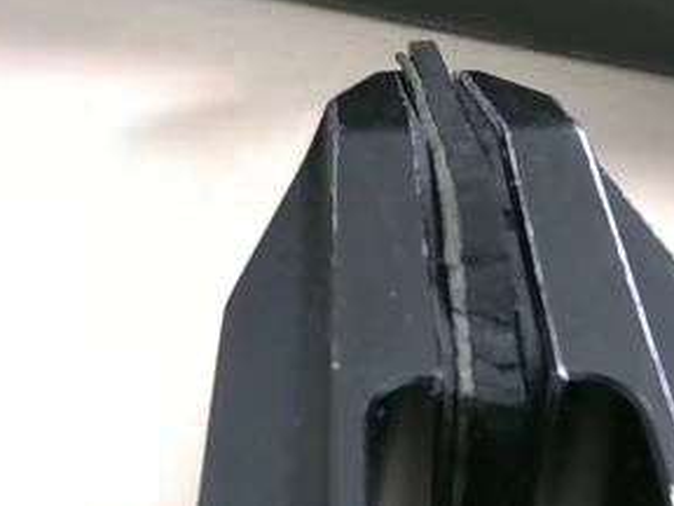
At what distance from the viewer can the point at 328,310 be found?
0.061 metres

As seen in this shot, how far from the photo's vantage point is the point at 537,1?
143 mm

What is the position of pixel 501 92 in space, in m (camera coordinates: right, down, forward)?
(0.014, -0.014, 0.079)

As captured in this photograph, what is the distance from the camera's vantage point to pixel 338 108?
7.8 cm

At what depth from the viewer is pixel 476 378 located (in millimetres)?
59

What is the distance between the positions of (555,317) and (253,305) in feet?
0.067

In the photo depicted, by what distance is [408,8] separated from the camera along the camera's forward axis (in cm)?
14.4

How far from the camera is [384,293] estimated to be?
6.1 centimetres

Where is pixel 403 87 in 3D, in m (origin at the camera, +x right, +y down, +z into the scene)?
(0.006, -0.016, 0.085)

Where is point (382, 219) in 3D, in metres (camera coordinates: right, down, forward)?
(0.003, -0.003, 0.066)

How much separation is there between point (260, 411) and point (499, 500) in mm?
17

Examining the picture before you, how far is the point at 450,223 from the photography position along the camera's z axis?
0.218 ft

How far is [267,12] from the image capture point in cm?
14.4

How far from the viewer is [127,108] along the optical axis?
0.422ft
